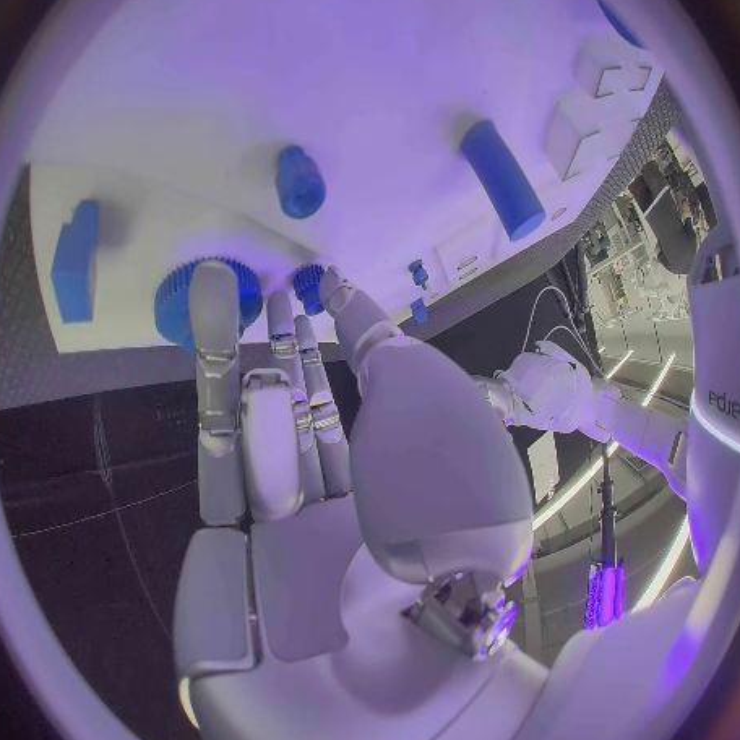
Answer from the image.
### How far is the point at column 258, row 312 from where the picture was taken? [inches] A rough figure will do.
That's 5 in.

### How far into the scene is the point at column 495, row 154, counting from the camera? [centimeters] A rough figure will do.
Depth: 6 cm.

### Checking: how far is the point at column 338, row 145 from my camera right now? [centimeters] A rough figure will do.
Approximately 5 cm.

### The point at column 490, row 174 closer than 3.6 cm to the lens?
No

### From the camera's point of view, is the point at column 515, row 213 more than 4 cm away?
Yes

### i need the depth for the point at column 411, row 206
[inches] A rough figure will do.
About 4 in.

